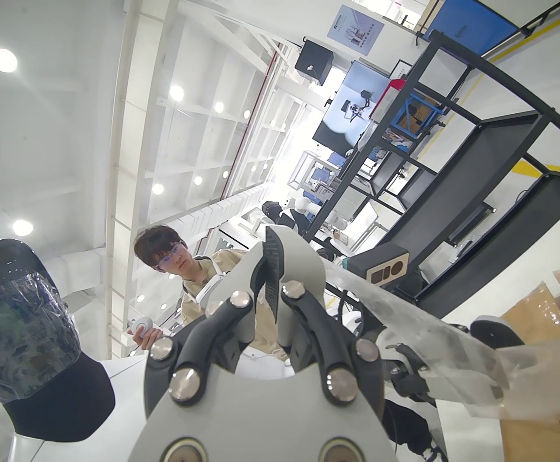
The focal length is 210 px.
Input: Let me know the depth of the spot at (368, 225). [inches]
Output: 78.0 in
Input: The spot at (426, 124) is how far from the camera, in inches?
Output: 118.9 in
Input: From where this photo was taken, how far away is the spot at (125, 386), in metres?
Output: 0.340 m
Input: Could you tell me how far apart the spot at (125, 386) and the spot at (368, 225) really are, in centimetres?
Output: 204.4 cm
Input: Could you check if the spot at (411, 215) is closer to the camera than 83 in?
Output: yes
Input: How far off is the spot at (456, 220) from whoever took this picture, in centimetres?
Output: 59.4 cm
